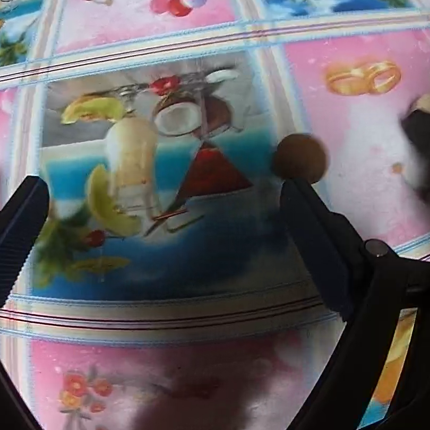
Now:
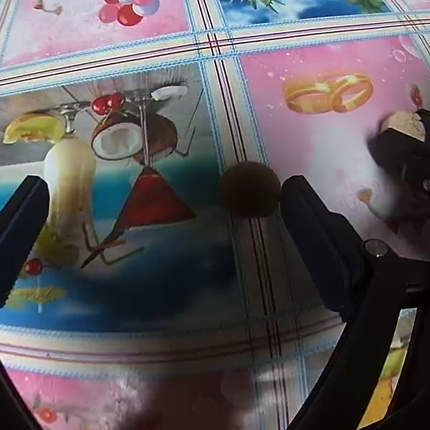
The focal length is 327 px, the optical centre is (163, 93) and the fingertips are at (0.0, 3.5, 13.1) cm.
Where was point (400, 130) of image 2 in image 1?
[427, 111]
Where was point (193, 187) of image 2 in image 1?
[249, 158]
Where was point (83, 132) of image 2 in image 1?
[143, 111]
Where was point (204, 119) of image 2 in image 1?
[256, 99]
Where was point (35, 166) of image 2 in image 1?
[95, 144]
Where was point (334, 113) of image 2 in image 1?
[369, 96]
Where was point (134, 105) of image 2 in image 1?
[190, 87]
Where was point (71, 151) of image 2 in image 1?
[132, 129]
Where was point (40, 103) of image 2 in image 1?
[99, 86]
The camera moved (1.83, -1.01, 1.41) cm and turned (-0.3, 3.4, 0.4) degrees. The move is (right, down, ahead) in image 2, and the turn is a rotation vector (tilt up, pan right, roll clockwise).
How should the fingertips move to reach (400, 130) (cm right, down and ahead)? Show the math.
Match in image 1: (427, 111)
Lens distortion: too large to triangulate
Depth by eye ≈ 12.2 cm
Right of the camera ≈ 11.1 cm
Down from the camera ≈ 1.7 cm
Offset = (right, down, depth) - fingertips = (11.1, 1.7, 12.2) - (0.0, 3.5, 13.1) = (11.1, -1.8, -0.9) cm
Is that point where the fingertips would close? no
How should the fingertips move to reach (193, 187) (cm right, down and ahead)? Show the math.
Match in image 1: (249, 158)
Lens distortion: too large to triangulate
Depth by eye ≈ 13.3 cm
Right of the camera = (x - centre x) * depth / focal length = (193 - 163) * 13.3 / 327 = 1.2 cm
Down from the camera = (y - centre y) * depth / focal length = (187 - 93) * 13.3 / 327 = 3.8 cm
Offset = (right, down, depth) - fingertips = (1.2, 3.8, 13.3) - (0.0, 3.5, 13.1) = (1.2, 0.3, 0.2) cm
Is that point where the fingertips would close? yes
